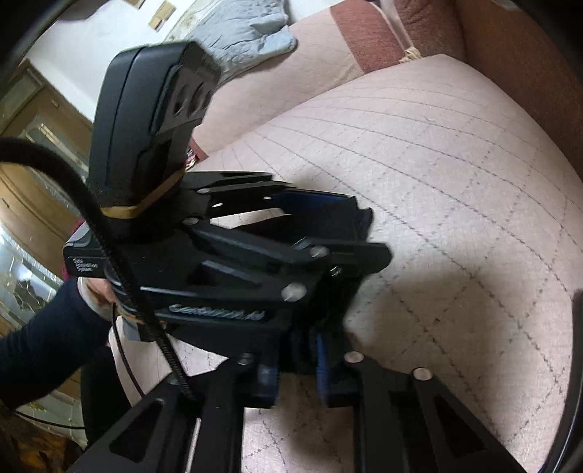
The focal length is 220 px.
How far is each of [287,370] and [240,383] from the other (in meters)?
0.04

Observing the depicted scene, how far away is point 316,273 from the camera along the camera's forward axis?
0.299ft

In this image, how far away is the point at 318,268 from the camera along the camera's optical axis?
0.308 ft

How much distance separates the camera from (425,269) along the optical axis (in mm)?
98

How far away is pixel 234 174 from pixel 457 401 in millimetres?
180

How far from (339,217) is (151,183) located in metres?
0.11

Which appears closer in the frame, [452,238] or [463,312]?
[463,312]

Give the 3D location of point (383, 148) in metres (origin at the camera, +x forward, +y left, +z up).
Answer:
(0.172, -0.081, 0.098)

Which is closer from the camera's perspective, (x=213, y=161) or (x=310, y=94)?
(x=310, y=94)

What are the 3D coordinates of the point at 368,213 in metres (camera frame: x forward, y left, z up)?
(0.142, -0.051, 0.029)

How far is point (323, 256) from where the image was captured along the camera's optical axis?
9.5cm

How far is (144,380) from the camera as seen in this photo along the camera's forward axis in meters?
0.21

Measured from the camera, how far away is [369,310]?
4.22 inches

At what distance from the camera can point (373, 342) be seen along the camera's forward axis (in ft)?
0.32

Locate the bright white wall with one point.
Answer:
(91,40)

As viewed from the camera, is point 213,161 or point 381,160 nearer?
point 381,160

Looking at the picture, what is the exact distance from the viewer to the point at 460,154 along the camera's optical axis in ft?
0.38

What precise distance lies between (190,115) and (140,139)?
0.148 feet
